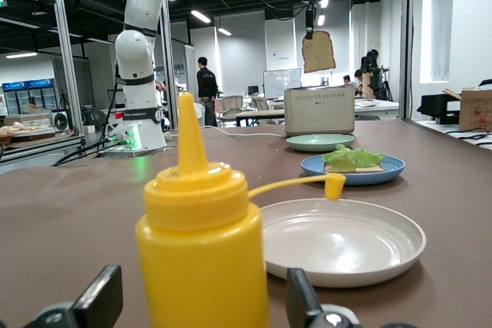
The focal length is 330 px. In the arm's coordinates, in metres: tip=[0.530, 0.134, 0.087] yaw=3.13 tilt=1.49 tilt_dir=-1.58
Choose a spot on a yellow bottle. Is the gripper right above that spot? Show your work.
Yellow bottle: pixel (200, 229)
Where the gripper would land: below the image
Gap right in the image ≈ 0.006 m
Gap up in the image ≈ -0.049 m, ignoring height (the point only appears above the landing spot because of the viewpoint)
Image right, in the arm's axes = (cos(yaw), sin(yaw)) = (cos(3.13), sin(3.13)) = (-1.000, 0.012)
Image up, in the arm's axes = (-sin(yaw), cos(yaw)) = (-0.012, -1.000)
Move = gap right × image right + gap up × image up = 0.006 × (-1.000, 0.012) + (-0.049) × (-0.012, -1.000) = (-0.005, 0.049) m
Goal = tip + move = (0.530, 0.134) + (-0.005, 0.049) = (0.525, 0.183) m
Length of the move = √((-0.005)² + 0.049²) = 0.049 m
Lined up (within 0.02 m)? 0.049 ≥ 0.02, so no
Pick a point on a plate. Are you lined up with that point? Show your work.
Plate: pixel (349, 244)
Where the gripper would land: below the image
Gap right in the image ≈ 0.141 m
Gap up in the image ≈ 0.193 m
Image right, in the arm's axes = (cos(yaw), sin(yaw)) = (cos(3.13), sin(3.13)) = (-1.000, 0.012)
Image up, in the arm's axes = (-sin(yaw), cos(yaw)) = (-0.012, -1.000)
Move = gap right × image right + gap up × image up = 0.141 × (-1.000, 0.012) + 0.193 × (-0.012, -1.000) = (-0.143, -0.191) m
Goal = tip + move = (0.530, 0.134) + (-0.143, -0.191) = (0.387, -0.057) m
Length of the move = √((-0.143)² + (-0.191)²) = 0.239 m
Lined up (within 0.02 m)? 0.239 ≥ 0.02, so no
